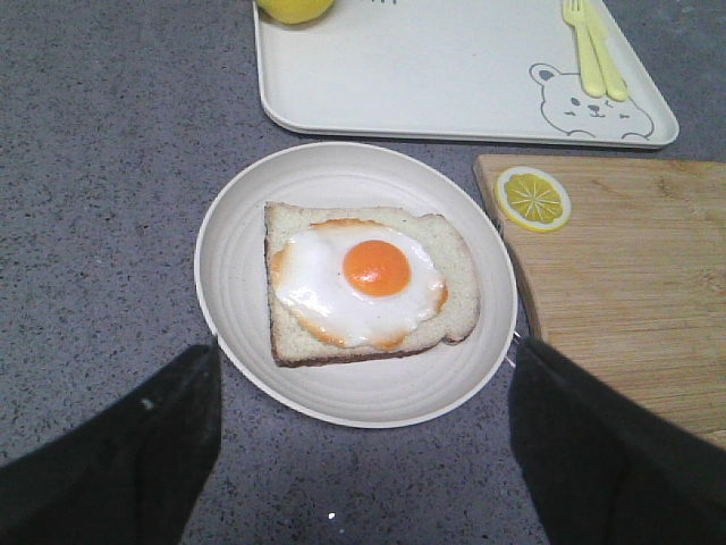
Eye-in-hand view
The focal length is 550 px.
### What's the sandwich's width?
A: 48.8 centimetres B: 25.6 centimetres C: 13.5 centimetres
C

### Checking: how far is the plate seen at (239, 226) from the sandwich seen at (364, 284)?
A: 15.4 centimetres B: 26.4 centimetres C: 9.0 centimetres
C

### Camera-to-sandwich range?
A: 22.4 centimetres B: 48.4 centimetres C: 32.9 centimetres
C

